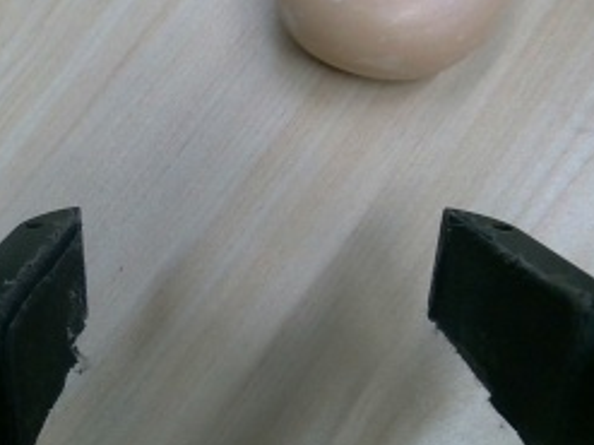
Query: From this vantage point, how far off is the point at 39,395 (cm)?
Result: Roughly 7.2 cm.
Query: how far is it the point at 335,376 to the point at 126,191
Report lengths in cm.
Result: Roughly 6.9 cm.
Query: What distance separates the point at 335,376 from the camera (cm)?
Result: Roughly 12.6 cm.
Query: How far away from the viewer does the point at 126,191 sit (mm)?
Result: Roughly 130 mm.
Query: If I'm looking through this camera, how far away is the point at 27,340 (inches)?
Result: Roughly 2.6 in.
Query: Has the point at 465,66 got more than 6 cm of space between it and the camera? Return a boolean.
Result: True
